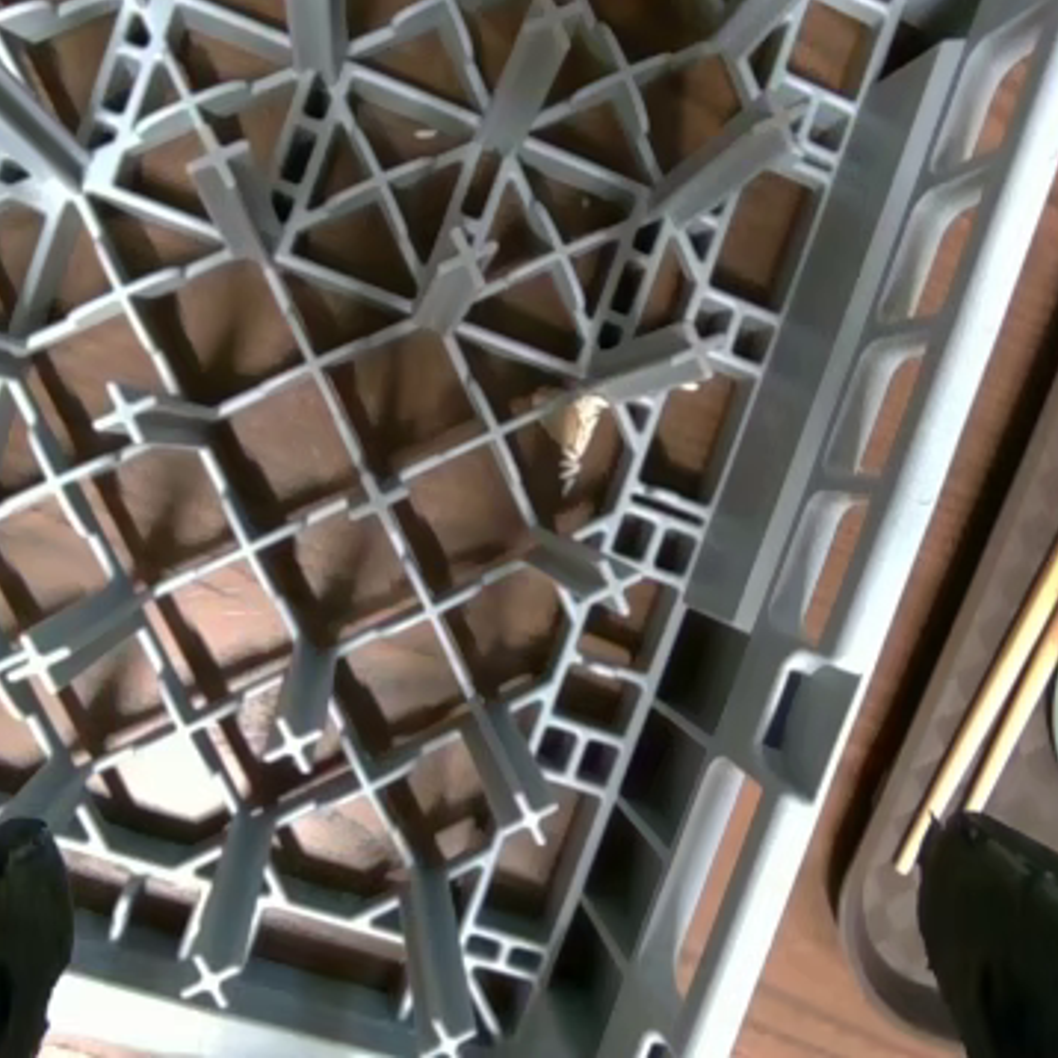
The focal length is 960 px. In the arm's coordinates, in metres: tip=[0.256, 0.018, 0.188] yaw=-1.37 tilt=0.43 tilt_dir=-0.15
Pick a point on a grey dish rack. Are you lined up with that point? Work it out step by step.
Grey dish rack: at (772, 554)
Where the gripper would land: (383, 602)
Error right in the picture ≈ 0.099 m
Error up in the picture ≈ 0.020 m
Picture right, in the arm's axes = (cos(yaw), sin(yaw)) = (cos(-1.37), sin(-1.37)) = (0.199, -0.980)
Picture up, in the arm's axes = (-sin(yaw), cos(yaw)) = (0.980, 0.199)
Move = error right × picture right + error up × picture up = 0.099 × (0.199, -0.980) + 0.020 × (0.980, 0.199) = (0.039, -0.093) m
Goal = tip + move = (0.256, 0.018) + (0.039, -0.093) = (0.295, -0.075) m
Length of the move = √(0.039² + (-0.093)²) = 0.101 m
Lined up (within 0.02 m)? 0.101 ≥ 0.02, so no
